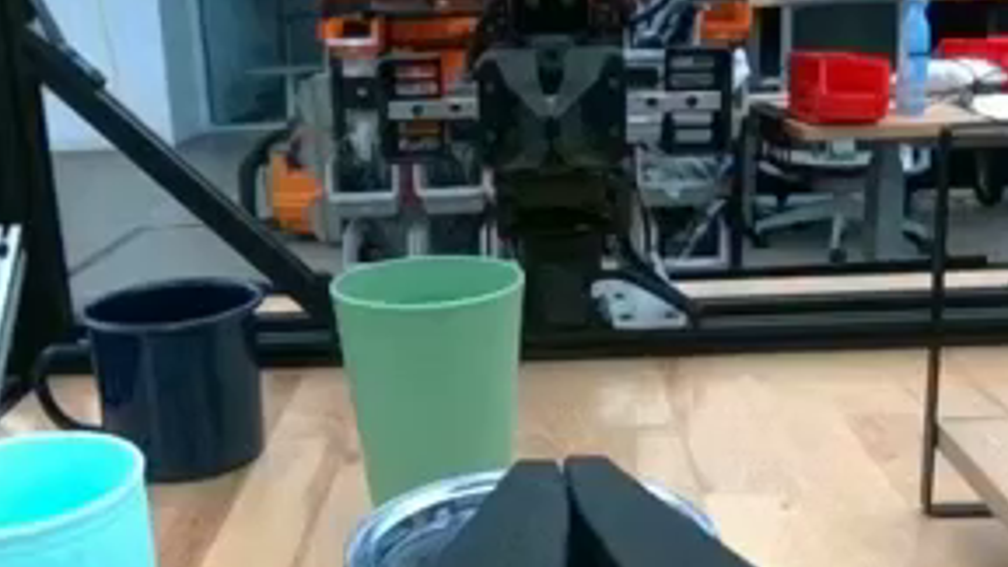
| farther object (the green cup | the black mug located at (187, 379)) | the black mug |
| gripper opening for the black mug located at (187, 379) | 8.4 cm |
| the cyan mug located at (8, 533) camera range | 35.4 cm |
